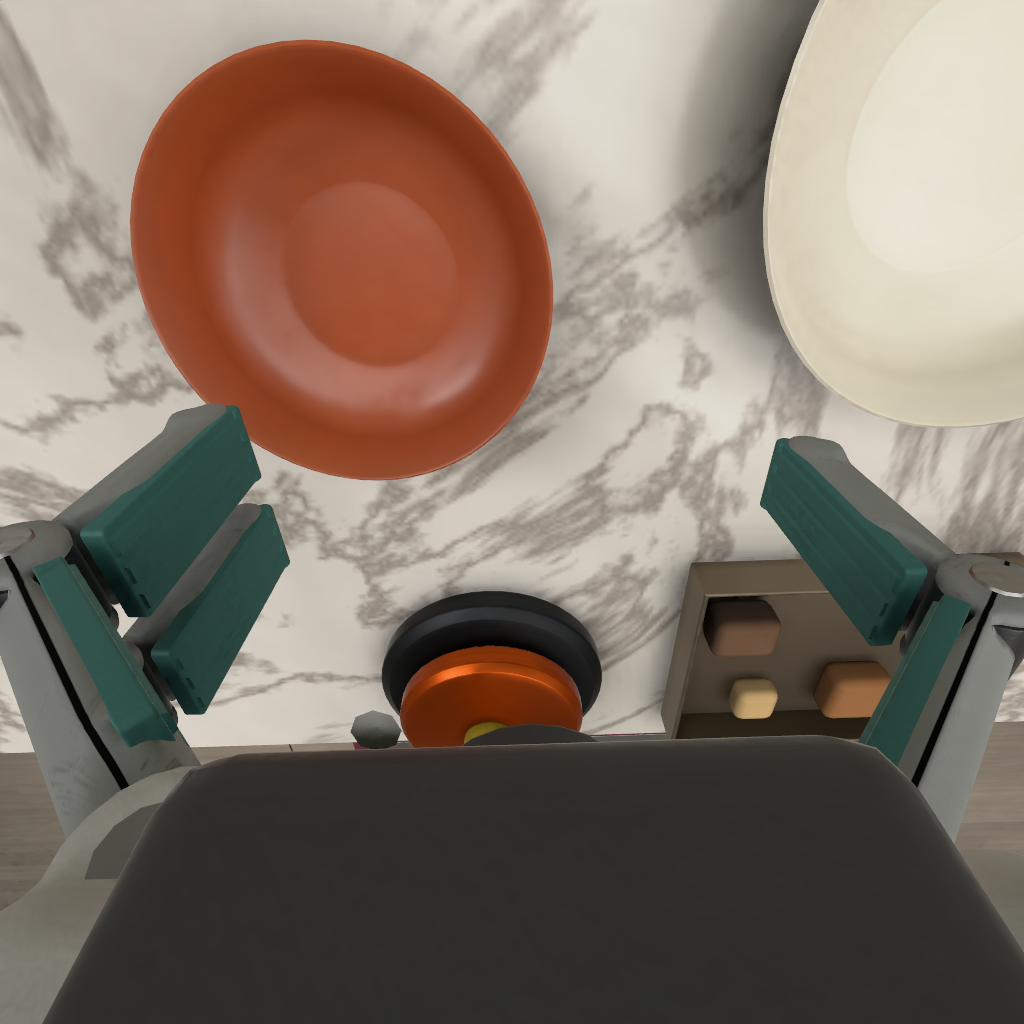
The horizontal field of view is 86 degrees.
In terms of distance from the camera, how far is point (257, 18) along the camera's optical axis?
0.752 ft

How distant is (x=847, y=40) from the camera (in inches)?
8.79

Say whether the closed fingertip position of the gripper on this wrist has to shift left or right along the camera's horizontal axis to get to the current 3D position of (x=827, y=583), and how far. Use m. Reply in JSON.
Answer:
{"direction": "right", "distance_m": 0.061}

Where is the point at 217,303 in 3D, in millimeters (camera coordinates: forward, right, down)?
(271, -146, -103)

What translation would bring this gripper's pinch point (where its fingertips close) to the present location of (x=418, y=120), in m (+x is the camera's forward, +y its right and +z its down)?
(0.097, -0.040, -0.156)

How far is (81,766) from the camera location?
0.174 ft

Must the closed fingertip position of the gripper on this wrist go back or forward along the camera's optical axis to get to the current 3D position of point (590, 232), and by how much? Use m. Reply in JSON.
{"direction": "forward", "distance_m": 0.144}

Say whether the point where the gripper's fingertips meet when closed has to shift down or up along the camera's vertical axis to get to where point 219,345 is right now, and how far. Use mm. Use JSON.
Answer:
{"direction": "up", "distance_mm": 76}

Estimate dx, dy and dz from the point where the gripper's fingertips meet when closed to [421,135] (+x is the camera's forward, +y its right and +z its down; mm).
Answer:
(104, -40, -155)

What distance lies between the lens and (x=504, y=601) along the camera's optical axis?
40.2cm

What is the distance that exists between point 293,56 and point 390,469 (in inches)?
6.76

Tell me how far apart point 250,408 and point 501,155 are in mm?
171

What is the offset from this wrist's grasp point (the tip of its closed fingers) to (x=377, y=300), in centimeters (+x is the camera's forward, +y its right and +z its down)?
(15.5, -7.2, -10.3)

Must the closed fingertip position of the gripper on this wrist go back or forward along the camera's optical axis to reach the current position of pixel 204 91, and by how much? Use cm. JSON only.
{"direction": "forward", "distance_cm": 6.9}

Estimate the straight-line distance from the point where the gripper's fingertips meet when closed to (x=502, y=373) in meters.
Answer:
0.17

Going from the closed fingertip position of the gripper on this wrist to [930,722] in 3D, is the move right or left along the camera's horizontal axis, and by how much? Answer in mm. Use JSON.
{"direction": "right", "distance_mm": 49}

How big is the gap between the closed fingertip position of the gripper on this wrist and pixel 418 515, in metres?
0.25

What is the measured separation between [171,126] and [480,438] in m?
0.17

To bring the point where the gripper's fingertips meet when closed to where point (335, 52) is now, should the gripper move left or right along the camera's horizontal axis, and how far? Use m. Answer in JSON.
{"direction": "left", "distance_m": 0.064}

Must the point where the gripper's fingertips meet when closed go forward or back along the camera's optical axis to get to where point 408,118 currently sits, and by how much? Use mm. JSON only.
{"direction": "forward", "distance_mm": 98}
